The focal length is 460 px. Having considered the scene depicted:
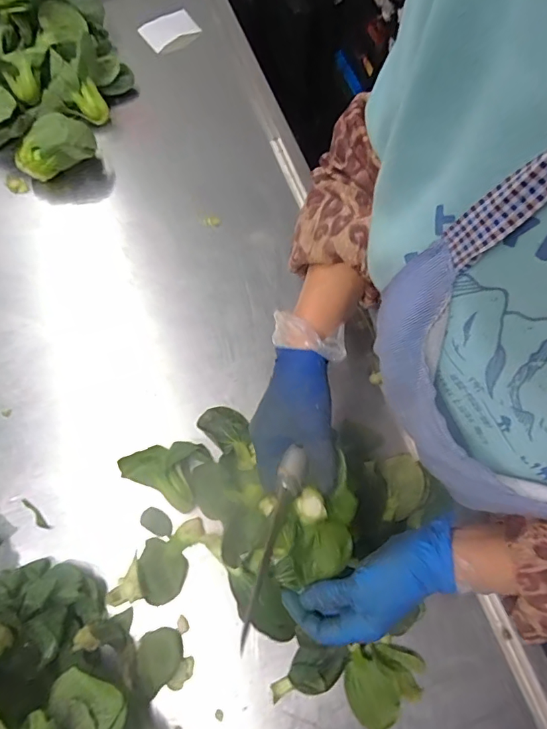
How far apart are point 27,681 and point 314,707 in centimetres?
25.6

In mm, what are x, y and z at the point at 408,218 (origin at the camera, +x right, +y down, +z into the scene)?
(87, -94, 296)

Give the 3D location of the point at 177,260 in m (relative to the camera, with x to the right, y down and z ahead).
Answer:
(-0.121, -0.132, 0.582)

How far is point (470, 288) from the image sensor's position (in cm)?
25.9

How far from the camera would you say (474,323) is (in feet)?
0.875

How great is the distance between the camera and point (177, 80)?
0.703 m

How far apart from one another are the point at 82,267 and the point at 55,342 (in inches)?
4.14

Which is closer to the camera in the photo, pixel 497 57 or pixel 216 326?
pixel 497 57

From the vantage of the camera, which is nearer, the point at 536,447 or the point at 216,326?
the point at 536,447

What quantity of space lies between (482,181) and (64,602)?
481 mm

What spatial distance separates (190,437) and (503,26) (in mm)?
425

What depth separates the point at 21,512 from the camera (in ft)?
1.569

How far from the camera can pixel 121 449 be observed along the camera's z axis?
493mm

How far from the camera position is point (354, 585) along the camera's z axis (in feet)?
1.129

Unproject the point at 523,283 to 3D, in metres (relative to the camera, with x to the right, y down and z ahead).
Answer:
(0.129, -0.042, 0.236)

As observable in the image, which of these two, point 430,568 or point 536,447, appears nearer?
point 536,447

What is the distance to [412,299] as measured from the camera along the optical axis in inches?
11.89

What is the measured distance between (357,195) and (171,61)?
0.496m

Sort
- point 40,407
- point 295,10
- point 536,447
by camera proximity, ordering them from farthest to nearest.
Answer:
point 295,10 > point 40,407 > point 536,447

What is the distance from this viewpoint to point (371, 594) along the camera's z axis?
336 mm

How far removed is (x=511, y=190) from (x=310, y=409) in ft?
0.678

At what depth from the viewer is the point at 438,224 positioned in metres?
0.268

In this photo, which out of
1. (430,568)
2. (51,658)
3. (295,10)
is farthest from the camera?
(295,10)
